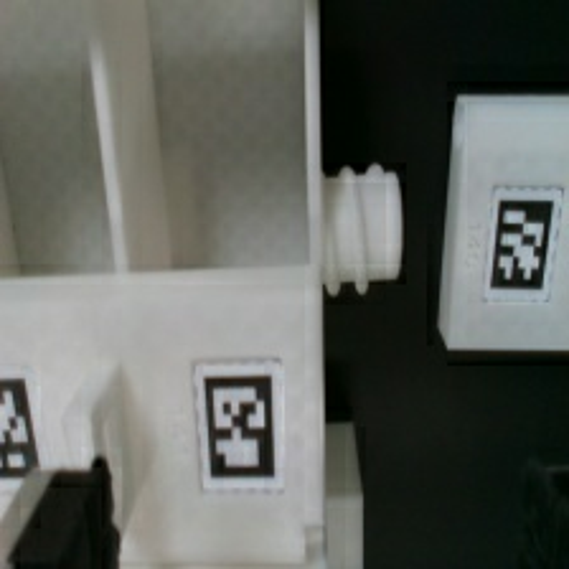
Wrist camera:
The tagged drawer block at (509, 234) from pixel (496, 298), distance, in inches?
Answer:
0.6
Pixel (379, 516) from pixel (260, 522), distance, in inches?
Answer:
3.4
Pixel (3, 59) from pixel (412, 392), distance, in inches?
Answer:
7.2
Pixel (128, 463) from pixel (189, 440), distance, in inches?
Answer:
0.7
Can you tell me whether the tagged drawer block at (509, 234) or pixel (412, 392) is closer to the camera?
Answer:
tagged drawer block at (509, 234)
